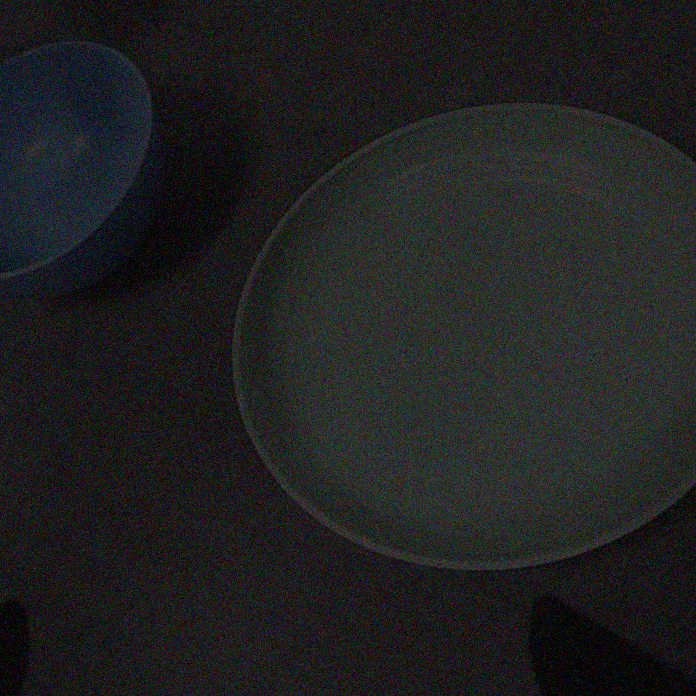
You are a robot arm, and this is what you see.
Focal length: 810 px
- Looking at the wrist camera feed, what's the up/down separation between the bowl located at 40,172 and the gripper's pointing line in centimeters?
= up by 4.3
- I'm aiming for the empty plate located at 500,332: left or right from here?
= right
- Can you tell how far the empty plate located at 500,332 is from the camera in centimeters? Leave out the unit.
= 33.4
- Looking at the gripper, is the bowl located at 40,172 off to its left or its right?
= left
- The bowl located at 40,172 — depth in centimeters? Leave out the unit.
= 43.4
